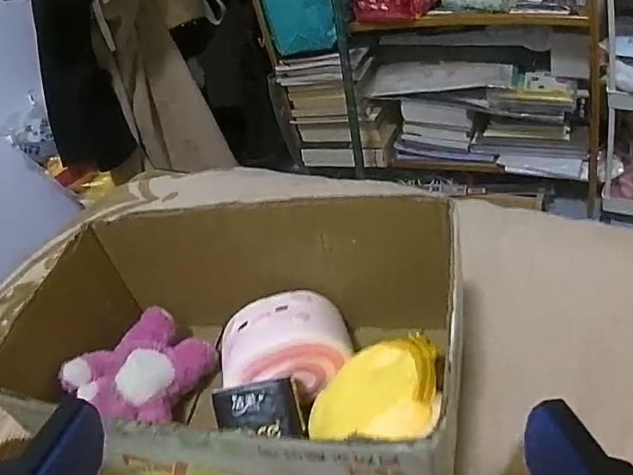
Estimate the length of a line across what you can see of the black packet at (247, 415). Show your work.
True span ~ 4.7 cm
Edges: (216, 420), (301, 407)
Span in the image = sqrt((301 - 216)**2 + (420 - 407)**2) = 86 px
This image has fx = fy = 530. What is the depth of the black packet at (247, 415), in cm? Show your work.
Depth = focal length * true span / span in the image = 530 * 4.7 / 86 = 29.0 cm
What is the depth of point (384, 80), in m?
1.067
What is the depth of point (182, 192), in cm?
60.4
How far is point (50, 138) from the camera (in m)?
1.128
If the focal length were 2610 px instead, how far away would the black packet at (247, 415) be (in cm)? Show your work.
Depth = focal length * true span / span in the image = 2610 * 4.7 / 86 = 142.6 cm
